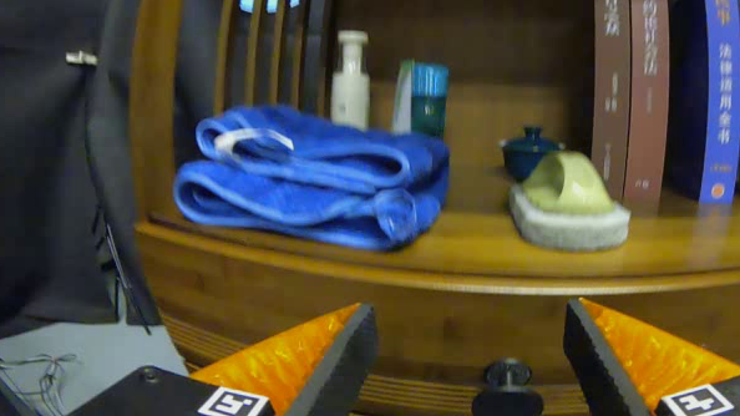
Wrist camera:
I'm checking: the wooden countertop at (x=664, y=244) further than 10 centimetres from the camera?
yes
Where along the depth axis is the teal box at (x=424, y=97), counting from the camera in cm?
40.3
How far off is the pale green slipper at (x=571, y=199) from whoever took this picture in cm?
22.6
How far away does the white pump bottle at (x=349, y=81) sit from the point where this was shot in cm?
42.7
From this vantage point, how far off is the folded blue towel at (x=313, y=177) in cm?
25.2
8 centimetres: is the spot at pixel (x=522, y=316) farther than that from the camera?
yes
